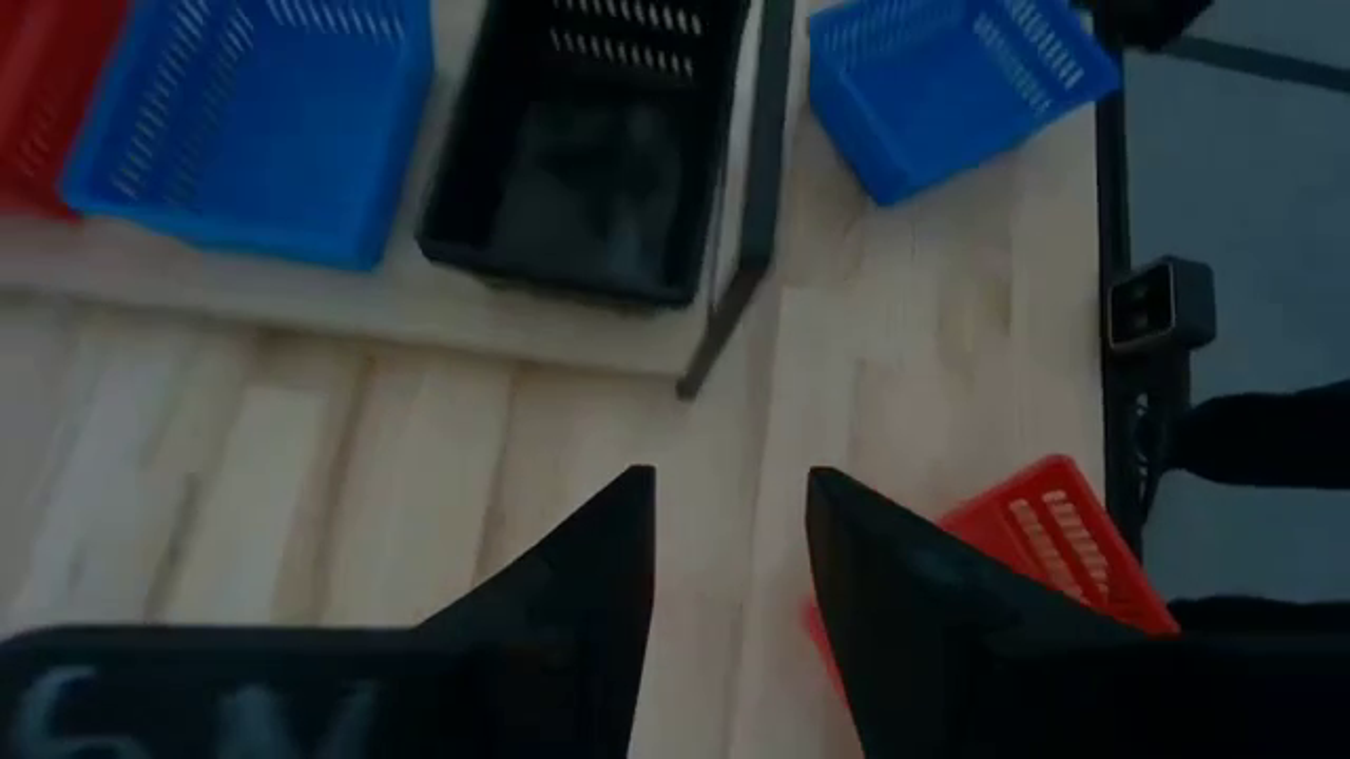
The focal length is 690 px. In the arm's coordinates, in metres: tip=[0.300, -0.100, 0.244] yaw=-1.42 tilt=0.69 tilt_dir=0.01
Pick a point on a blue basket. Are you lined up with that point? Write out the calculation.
Blue basket: at (256, 119)
Spot straight below the gripper: (645, 587)
Gap right in the image: about -0.200 m
Gap up in the image: about 0.215 m
Image right, in the arm's axes = (cos(yaw), sin(yaw)) = (cos(-1.42), sin(-1.42)) = (0.150, -0.989)
Image up, in the arm's axes = (-sin(yaw), cos(yaw)) = (0.989, 0.150)
Move = gap right * image right + gap up * image up = -0.200 * (0.150, -0.989) + 0.215 * (0.989, 0.150) = (0.183, 0.230) m
Target = tip + move = (0.300, -0.100) + (0.183, 0.230) = (0.483, 0.130) m
Distance to move = sqrt(0.183^2 + 0.230^2) = 0.294 m
Lined up (within 0.02 m)? 0.294 >= 0.02, so no
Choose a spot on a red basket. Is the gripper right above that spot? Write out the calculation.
Red basket: at (1038, 526)
Spot straight below the gripper: (645, 587)
Gap right in the image: about 0.200 m
Gap up in the image: about 0.030 m
Image right, in the arm's axes = (cos(yaw), sin(yaw)) = (cos(-1.42), sin(-1.42)) = (0.150, -0.989)
Image up, in the arm's axes = (-sin(yaw), cos(yaw)) = (0.989, 0.150)
Move = gap right * image right + gap up * image up = 0.200 * (0.150, -0.989) + 0.030 * (0.989, 0.150) = (0.060, -0.193) m
Target = tip + move = (0.300, -0.100) + (0.060, -0.193) = (0.360, -0.293) m
Distance to move = sqrt(0.060^2 + (-0.193)^2) = 0.202 m
Lined up (within 0.02 m)? 0.202 >= 0.02, so no
